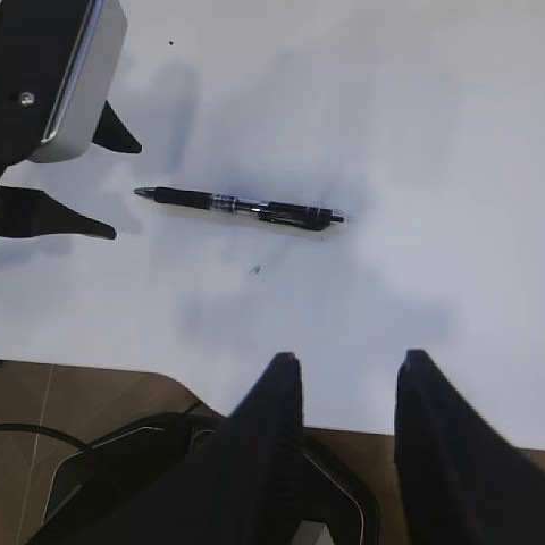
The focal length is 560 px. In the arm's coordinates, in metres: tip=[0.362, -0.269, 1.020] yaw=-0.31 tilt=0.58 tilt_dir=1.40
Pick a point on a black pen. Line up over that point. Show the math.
Black pen: at (311, 218)
Spot straight below the gripper: (370, 343)
Gap right in the image ≈ -0.038 m
Gap up in the image ≈ 0.083 m
Image right, in the arm's axes = (cos(yaw), sin(yaw)) = (cos(-0.31), sin(-0.31)) = (0.952, -0.305)
Image up, in the arm's axes = (-sin(yaw), cos(yaw)) = (0.305, 0.952)
Move = gap right · image right + gap up · image up = -0.038 · (0.952, -0.305) + 0.083 · (0.305, 0.952) = (-0.011, 0.091) m
Target = tip + move = (0.362, -0.269) + (-0.011, 0.091) = (0.351, -0.178) m
Distance to move = √((-0.011)² + 0.091²) = 0.092 m
Lined up already (within 0.02 m)? 0.092 ≥ 0.02, so no
